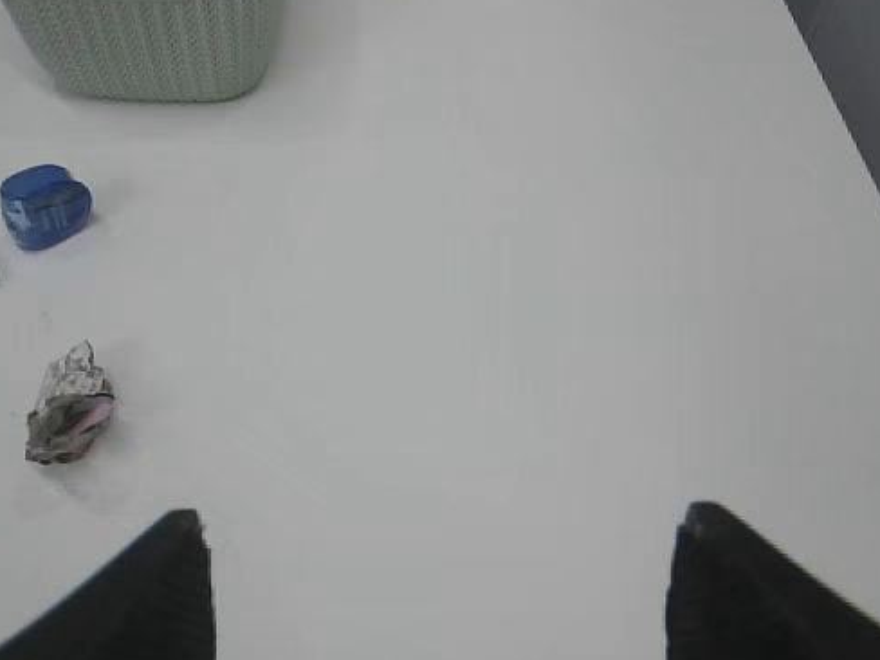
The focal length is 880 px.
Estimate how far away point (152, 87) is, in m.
0.50
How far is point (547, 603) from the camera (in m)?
0.35
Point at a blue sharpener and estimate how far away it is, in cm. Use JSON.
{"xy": [47, 204], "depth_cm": 42.6}
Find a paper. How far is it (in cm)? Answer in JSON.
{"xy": [71, 415], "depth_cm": 35.5}
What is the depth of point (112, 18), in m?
0.46
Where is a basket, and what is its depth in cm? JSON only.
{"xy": [127, 24], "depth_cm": 46.1}
